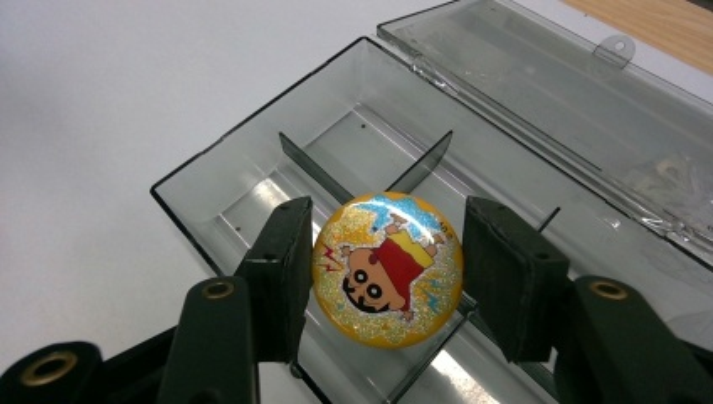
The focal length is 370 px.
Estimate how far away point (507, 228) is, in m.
0.081
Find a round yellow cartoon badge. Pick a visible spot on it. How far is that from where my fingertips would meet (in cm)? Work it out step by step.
Where the fingertips would meet: at (384, 223), depth ≈ 11.2 cm
Round yellow cartoon badge: at (387, 258), depth ≈ 8.8 cm
Ahead = object depth - fingertip depth = 8.8 - 11.2 = -2.4 cm
Right of the fingertips ≈ -0.1 cm
Down from the fingertips ≈ 0.7 cm
Distance = sqrt(ahead^2 + right^2 + down^2) = sqrt((-2.4)^2 + (-0.1)^2 + 0.7^2) = 2.5 cm
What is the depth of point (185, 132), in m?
0.213
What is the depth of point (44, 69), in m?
0.241
